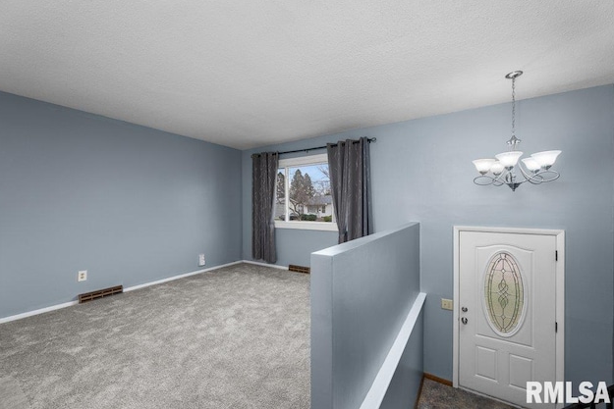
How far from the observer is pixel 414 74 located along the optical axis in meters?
2.19

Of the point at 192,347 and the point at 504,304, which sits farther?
the point at 504,304

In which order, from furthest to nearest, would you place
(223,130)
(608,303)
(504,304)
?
1. (223,130)
2. (504,304)
3. (608,303)

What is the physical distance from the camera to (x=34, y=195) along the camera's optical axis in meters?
2.73

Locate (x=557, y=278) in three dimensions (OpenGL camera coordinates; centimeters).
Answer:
(256, -75, -260)

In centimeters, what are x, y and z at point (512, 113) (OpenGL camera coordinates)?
(225, 100, -278)

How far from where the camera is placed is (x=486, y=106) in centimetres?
292

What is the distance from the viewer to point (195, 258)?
428 centimetres

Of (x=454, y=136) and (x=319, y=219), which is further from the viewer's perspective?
(x=319, y=219)

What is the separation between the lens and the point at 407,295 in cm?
262

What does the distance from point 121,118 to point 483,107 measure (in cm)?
452

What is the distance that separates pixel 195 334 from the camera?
2172 mm

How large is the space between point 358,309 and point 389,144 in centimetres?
278

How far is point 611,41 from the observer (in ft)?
5.75

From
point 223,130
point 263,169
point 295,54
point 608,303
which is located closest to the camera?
point 295,54

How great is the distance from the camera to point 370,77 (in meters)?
2.25

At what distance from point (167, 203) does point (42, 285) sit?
1661 millimetres

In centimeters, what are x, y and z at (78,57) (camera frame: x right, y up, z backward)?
(-175, 113, -192)

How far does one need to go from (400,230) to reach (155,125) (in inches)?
140

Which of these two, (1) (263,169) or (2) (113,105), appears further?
(1) (263,169)

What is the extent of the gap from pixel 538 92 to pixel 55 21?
4024 millimetres

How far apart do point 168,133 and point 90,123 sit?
0.98 meters

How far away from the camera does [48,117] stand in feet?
9.23
